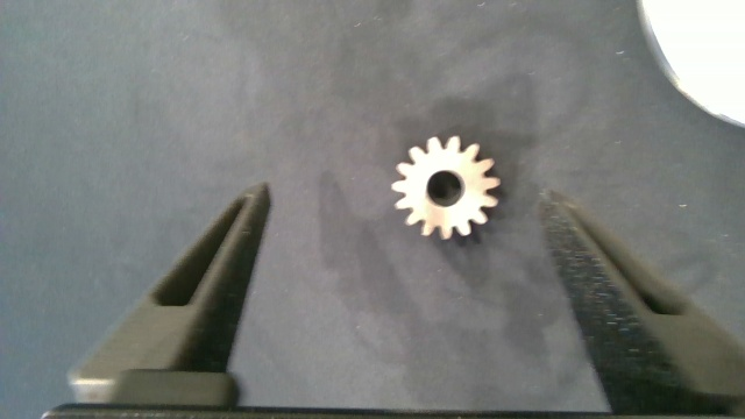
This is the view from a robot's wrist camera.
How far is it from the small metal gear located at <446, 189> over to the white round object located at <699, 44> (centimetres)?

10.9 cm

